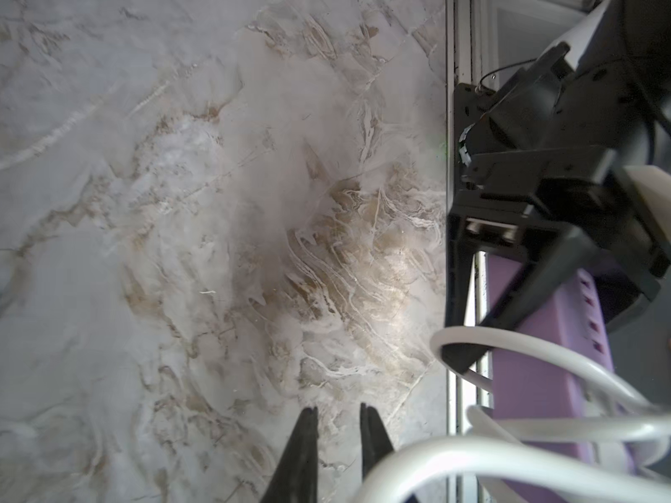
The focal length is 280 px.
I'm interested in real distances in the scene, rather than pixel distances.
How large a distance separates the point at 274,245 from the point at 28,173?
0.906 ft

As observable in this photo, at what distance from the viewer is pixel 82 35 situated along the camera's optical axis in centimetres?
35.8

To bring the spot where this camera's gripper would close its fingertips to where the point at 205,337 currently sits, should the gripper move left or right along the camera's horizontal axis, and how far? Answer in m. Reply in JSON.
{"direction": "left", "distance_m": 0.151}

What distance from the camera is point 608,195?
0.11 metres

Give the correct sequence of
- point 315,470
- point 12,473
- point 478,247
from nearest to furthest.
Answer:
point 315,470 < point 478,247 < point 12,473

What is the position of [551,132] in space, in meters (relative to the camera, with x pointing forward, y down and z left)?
(0.156, -0.061, -0.119)

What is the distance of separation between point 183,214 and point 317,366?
0.774 feet

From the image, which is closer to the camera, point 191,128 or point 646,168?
point 646,168

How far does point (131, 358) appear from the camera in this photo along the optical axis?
0.31m

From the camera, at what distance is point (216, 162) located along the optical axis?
36.1 cm

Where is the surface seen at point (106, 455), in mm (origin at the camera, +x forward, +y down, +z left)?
(291, 199, 238)

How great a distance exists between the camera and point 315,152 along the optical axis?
386 millimetres

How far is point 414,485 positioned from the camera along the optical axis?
0.194 feet

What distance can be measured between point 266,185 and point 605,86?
31.7cm

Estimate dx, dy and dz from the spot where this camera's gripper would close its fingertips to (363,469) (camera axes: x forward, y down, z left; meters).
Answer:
(-0.015, 0.004, -0.006)

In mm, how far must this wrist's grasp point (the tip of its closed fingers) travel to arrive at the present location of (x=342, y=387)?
269

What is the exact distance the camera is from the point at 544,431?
0.10 meters

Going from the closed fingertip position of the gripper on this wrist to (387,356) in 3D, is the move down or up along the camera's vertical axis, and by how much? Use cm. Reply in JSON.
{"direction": "down", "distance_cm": 7.3}

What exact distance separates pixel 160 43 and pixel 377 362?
47.1 cm

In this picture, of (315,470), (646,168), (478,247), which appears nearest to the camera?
(315,470)

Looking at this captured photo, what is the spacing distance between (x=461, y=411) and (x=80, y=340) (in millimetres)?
456

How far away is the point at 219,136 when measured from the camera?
367mm

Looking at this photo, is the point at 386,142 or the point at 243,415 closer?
the point at 243,415

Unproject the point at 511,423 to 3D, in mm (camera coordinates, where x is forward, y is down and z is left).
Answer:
(110, 65, -71)

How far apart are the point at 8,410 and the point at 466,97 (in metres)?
0.66

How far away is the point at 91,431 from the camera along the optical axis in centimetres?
29.2
